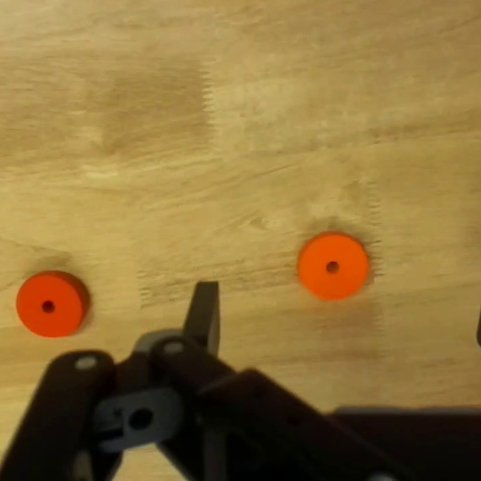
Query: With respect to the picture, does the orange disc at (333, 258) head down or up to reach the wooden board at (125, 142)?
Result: up
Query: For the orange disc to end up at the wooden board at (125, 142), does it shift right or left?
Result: left
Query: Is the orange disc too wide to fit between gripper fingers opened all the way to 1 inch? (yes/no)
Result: yes
